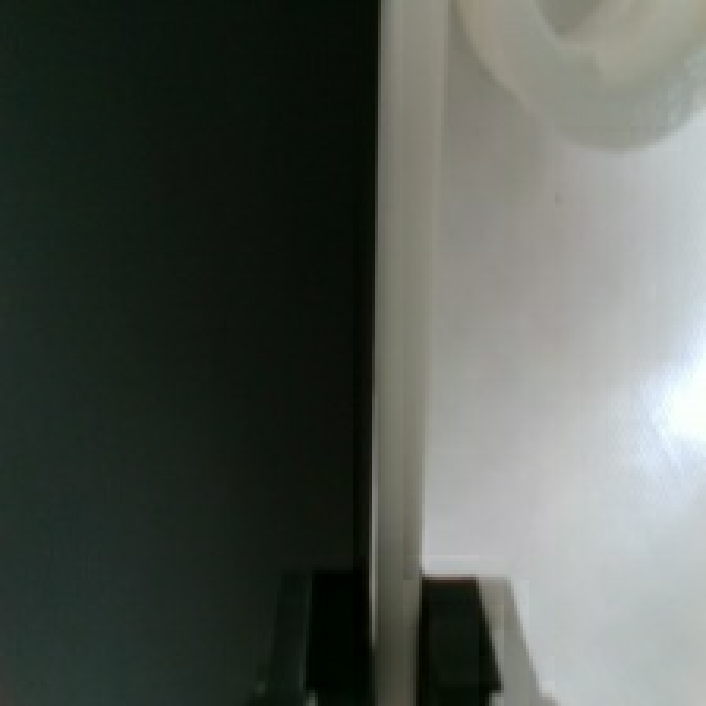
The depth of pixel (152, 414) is 115 mm.
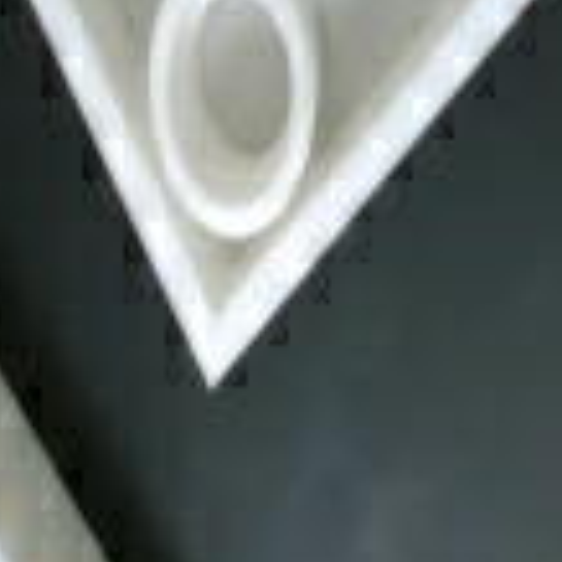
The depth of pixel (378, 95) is 181 mm.
